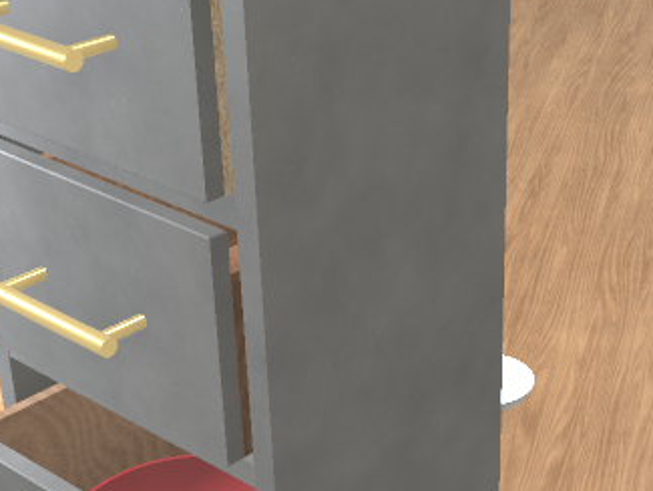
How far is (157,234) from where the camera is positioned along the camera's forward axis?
77.1cm

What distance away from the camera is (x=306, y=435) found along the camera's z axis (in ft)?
2.636

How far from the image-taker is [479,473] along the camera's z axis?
944 mm

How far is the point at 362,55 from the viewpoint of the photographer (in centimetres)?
74.8

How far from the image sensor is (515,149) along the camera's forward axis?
5.390 feet

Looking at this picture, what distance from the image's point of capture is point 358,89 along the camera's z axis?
0.754 metres

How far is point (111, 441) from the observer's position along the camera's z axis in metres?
1.012
